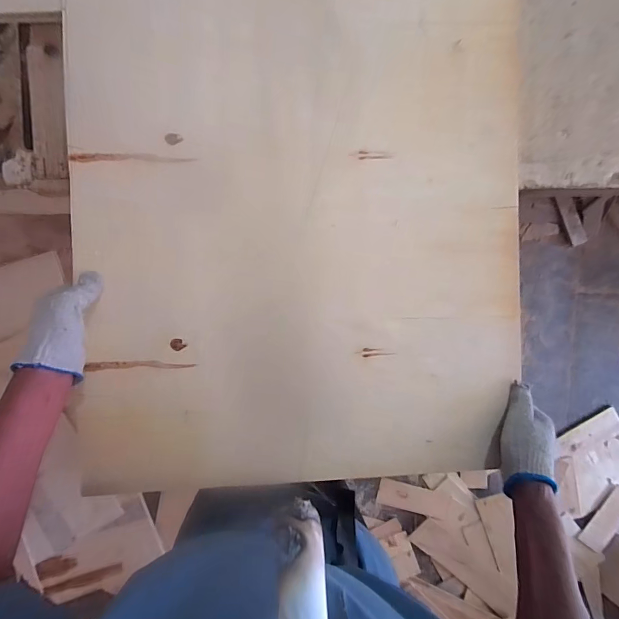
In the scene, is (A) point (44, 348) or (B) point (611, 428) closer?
(A) point (44, 348)

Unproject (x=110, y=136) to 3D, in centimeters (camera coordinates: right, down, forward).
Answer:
(-26.1, -22.7, 46.8)

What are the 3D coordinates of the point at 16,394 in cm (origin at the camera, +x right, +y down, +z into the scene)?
(-31.4, 9.1, 38.3)

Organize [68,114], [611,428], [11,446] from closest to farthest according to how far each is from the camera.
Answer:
[11,446], [68,114], [611,428]

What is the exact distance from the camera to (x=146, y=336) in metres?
0.475

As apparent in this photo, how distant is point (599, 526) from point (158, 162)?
193.3 centimetres

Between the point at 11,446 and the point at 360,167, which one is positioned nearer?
the point at 11,446

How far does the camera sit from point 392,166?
0.500 meters

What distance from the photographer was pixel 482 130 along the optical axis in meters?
0.497

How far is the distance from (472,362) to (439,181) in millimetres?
259

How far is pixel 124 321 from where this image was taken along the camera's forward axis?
474 millimetres

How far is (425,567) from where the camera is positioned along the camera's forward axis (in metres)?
1.430

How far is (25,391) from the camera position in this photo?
38.4cm

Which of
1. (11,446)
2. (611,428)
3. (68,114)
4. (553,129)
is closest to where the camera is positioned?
(11,446)

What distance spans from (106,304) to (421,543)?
4.964 feet

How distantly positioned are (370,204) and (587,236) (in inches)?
53.52

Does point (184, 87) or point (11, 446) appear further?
point (184, 87)

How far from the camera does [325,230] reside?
0.502 meters

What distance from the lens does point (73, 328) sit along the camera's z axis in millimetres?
421

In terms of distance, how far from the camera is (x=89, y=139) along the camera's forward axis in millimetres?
467

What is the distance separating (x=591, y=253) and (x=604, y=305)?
214 mm

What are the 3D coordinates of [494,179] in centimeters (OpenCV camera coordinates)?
(25.5, -17.9, 49.4)

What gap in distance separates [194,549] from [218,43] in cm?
60.3
